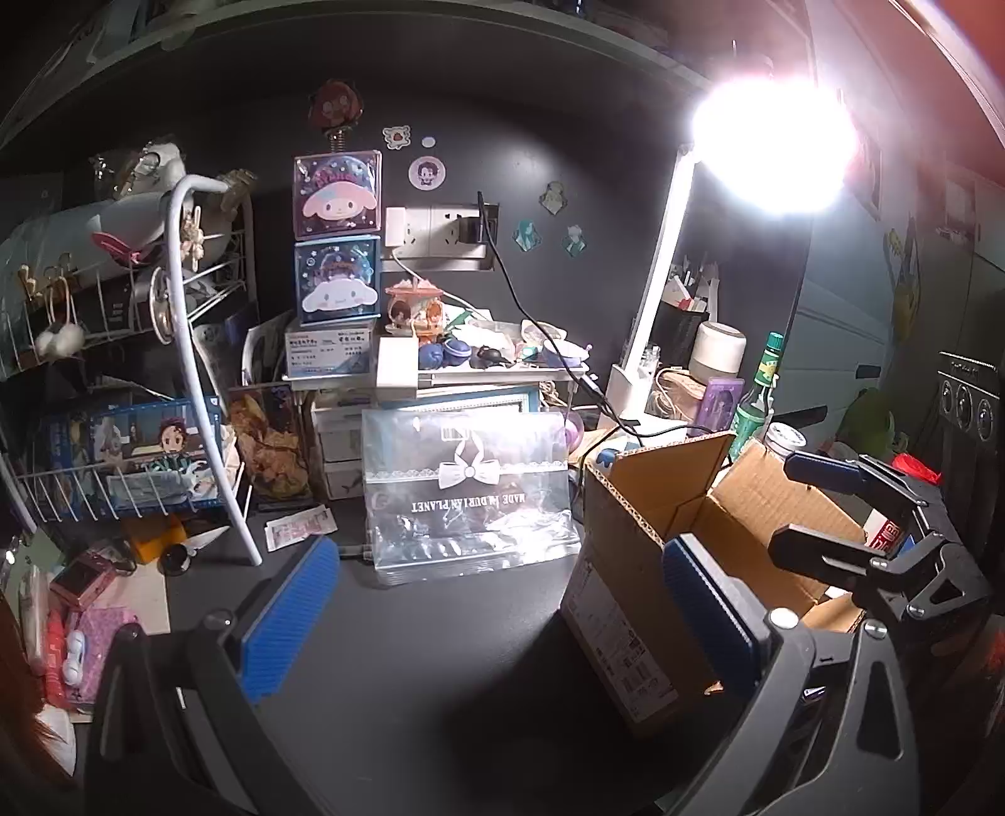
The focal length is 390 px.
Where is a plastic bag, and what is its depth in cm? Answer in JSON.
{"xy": [468, 487], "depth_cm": 40.1}
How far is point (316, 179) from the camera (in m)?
0.28
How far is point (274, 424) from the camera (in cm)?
36.9
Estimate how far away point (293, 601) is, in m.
0.08
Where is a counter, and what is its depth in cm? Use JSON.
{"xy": [440, 660], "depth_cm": 28.4}
